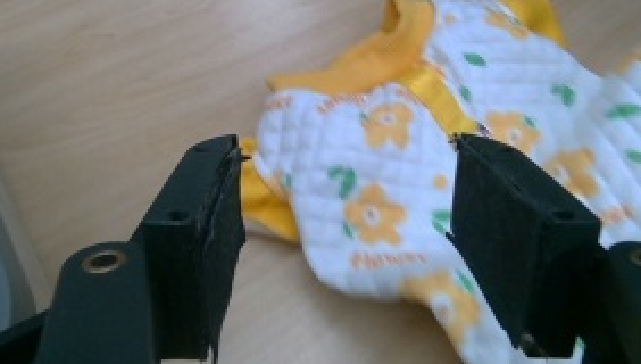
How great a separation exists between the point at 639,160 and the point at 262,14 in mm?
229

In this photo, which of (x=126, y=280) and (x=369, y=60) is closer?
(x=126, y=280)

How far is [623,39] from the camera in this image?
318 millimetres

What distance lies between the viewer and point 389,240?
215 mm

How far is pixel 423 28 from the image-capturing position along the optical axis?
0.273m

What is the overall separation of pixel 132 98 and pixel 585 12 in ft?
0.984

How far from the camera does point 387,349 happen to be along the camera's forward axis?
0.681 feet

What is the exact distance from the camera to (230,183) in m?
0.090

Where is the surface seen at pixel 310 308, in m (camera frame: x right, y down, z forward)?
(-0.005, 0.054, 0.216)

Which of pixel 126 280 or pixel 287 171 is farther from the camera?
pixel 287 171

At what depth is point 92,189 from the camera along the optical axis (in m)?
0.244

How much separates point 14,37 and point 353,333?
0.917 feet

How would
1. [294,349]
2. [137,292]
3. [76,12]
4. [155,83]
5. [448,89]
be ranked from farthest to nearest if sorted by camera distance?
[76,12] → [155,83] → [448,89] → [294,349] → [137,292]

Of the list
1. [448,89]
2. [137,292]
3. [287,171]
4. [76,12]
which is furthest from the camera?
[76,12]

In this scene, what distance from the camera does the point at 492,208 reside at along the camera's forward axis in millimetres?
87

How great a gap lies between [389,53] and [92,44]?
187 millimetres

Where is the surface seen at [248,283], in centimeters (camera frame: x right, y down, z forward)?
(-3.2, 4.4, 22.0)

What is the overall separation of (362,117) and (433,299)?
0.297 feet

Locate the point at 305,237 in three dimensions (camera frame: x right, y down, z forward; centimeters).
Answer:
(-0.7, 2.4, 21.6)

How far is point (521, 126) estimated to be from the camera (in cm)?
25.3

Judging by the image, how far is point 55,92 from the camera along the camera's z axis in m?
0.279

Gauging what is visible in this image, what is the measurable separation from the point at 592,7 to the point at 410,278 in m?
0.256

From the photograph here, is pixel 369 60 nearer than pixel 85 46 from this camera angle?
Yes
